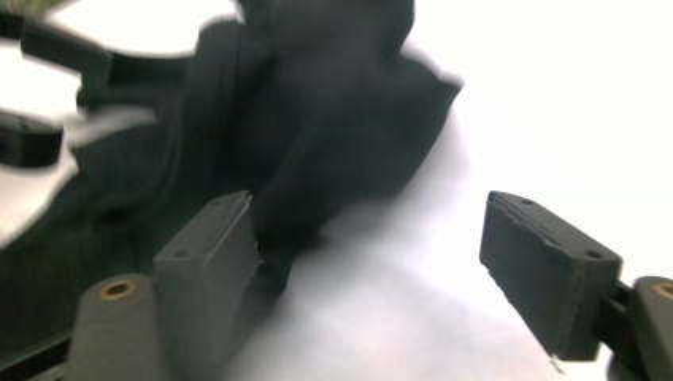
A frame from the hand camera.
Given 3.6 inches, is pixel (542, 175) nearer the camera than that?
No.

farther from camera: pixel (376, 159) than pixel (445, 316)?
Yes.

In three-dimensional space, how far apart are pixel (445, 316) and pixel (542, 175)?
3.5 inches.

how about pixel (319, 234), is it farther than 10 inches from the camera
No.

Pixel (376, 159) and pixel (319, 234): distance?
1.8 inches.

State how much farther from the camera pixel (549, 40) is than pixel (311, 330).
3.4 inches.

